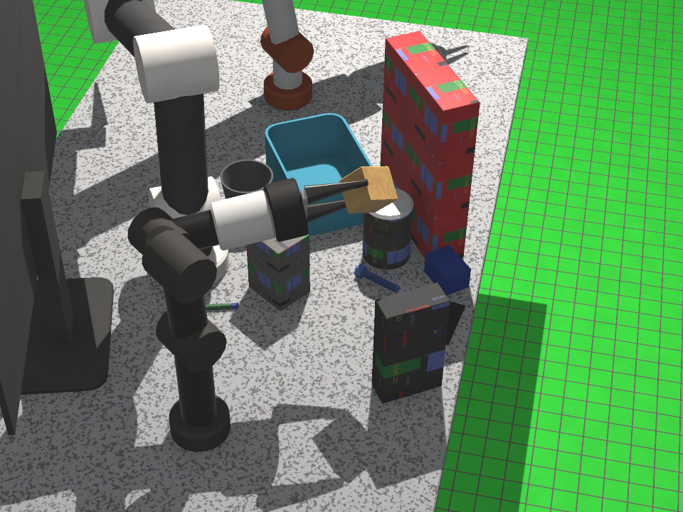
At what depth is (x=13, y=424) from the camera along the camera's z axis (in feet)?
4.733

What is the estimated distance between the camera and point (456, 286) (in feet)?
6.002

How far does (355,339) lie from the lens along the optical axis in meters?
1.764

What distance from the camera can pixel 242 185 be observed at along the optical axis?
1.954 metres

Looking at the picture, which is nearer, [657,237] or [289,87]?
[289,87]

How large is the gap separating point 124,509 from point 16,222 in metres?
0.384

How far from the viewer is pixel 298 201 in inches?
61.15

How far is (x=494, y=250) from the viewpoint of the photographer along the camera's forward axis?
114.59 inches

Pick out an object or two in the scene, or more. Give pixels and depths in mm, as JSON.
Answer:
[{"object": "can", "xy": [389, 234], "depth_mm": 1816}]

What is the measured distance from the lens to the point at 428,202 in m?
1.815

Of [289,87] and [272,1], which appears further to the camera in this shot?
[289,87]

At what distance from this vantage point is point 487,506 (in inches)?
93.39

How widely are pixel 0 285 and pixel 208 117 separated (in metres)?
0.807

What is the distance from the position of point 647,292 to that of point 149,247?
5.485ft

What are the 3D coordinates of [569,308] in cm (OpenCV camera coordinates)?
(51.5, 11.8, 277.2)

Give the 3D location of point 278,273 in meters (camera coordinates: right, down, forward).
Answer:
(-0.090, 0.025, 1.752)

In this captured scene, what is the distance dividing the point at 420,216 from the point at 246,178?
29.2 centimetres
